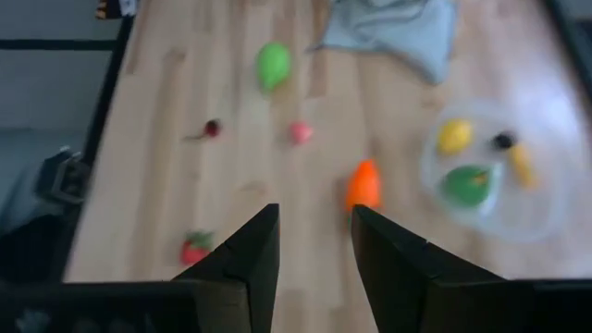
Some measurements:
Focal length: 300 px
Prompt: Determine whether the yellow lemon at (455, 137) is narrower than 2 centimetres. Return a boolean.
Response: false

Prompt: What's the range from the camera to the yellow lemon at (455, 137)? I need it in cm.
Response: 37.9 centimetres

